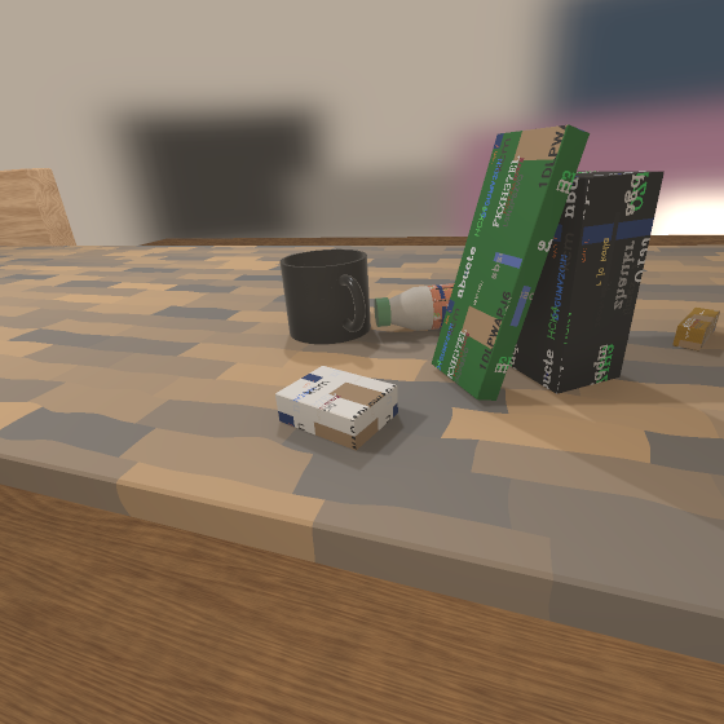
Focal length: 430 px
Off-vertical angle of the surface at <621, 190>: 0 degrees
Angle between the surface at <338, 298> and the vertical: 0 degrees
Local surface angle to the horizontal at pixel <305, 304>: 90 degrees
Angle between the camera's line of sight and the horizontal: 25 degrees
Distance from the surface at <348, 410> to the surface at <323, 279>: 7.0 in
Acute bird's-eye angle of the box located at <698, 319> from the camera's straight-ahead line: 47 degrees
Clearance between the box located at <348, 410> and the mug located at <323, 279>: 3.2 in
